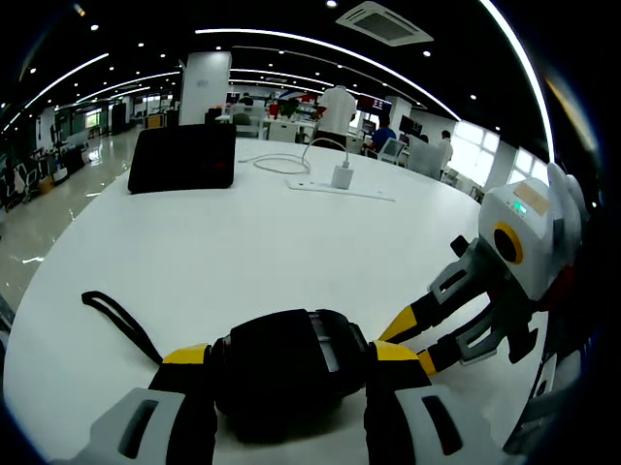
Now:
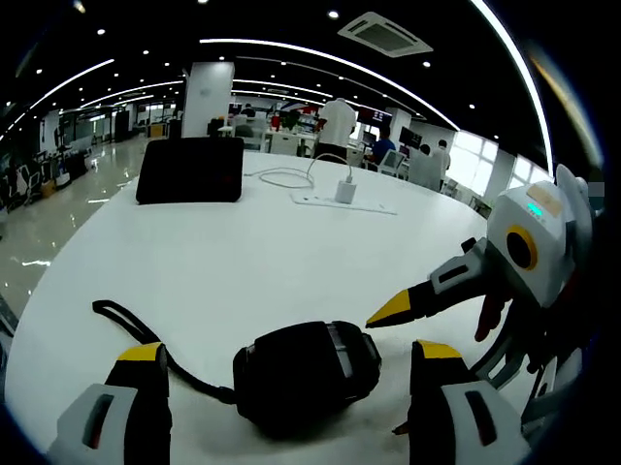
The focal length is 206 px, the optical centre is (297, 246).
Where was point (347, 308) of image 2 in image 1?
[341, 296]
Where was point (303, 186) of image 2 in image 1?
[298, 172]
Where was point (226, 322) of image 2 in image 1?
[213, 311]
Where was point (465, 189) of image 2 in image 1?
[465, 179]
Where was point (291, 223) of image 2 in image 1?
[285, 208]
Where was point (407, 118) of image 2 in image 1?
[407, 107]
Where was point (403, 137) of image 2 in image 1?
[403, 125]
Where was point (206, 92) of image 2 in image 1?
[203, 82]
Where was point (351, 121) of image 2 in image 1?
[351, 109]
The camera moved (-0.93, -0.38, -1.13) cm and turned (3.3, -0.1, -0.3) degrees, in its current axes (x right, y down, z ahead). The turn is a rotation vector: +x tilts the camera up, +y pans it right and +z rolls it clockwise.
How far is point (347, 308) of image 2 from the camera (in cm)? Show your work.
Same point in image 1: (341, 296)
Lens distortion: small
Corrected for the turn = (341, 296) rotated by (-3.3, 0.1, 0.3) degrees = (342, 309)
Disparity in x = 342 - 347 = -5 px, too small to triangulate
Estimated depth ~ 21.9 cm
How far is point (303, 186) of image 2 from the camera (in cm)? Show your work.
Same point in image 1: (298, 172)
Lens distortion: small
Corrected for the turn = (298, 172) rotated by (-3.3, 0.1, 0.3) degrees = (299, 185)
Disparity in x = 299 - 303 = -4 px, too small to triangulate
Estimated depth ~ 55.4 cm
